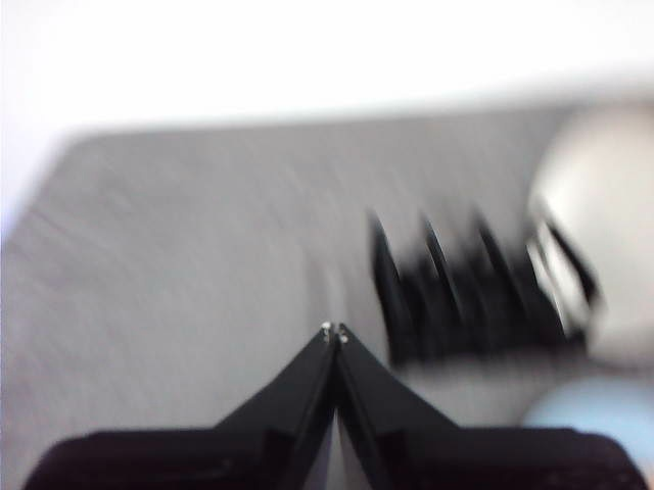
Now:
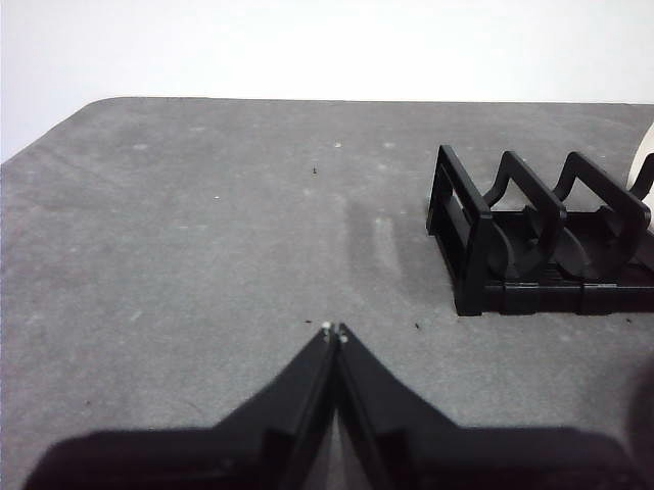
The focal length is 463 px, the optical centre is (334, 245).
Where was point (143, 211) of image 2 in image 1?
[132, 279]
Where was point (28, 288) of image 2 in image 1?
[50, 370]
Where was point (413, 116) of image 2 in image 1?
[367, 138]
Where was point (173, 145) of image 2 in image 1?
[150, 196]
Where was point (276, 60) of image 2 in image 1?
[237, 90]
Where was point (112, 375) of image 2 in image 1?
hidden
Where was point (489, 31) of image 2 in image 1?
[434, 47]
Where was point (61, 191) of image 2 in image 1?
[60, 262]
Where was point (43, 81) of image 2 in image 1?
[22, 126]
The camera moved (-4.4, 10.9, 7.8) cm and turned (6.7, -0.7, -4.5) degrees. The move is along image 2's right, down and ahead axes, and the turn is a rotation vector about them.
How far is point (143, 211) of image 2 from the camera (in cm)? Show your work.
Same point in image 1: (132, 279)
Lens distortion: small
Without the rotation = (132, 279) rotated by (-6.7, 0.7, 4.5) degrees = (132, 318)
Parallax in y = 318 - 211 = 107 px
Pixels from centre = 318 - 245 = 73 px
Depth = (focal length * move down - pixels from centre * move ahead) / parallax = (463 * 10.9 - 73 * 7.8) / 107 = (5046.7 - 569.4) / 107 = 4477.3 / 107 = 41.8 cm
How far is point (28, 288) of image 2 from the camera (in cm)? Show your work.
Same point in image 1: (50, 370)
Lens distortion: small
Without the rotation = (50, 370) rotated by (-6.7, 0.7, 4.5) degrees = (36, 405)
Parallax in y = 405 - 288 = 117 px
Pixels from centre = 405 - 245 = 160 px
Depth = (focal length * move down - pixels from centre * move ahead) / parallax = (463 * 10.9 - 160 * 7.8) / 117 = (5046.7 - 1248) / 117 = 3798.7 / 117 = 32.5 cm
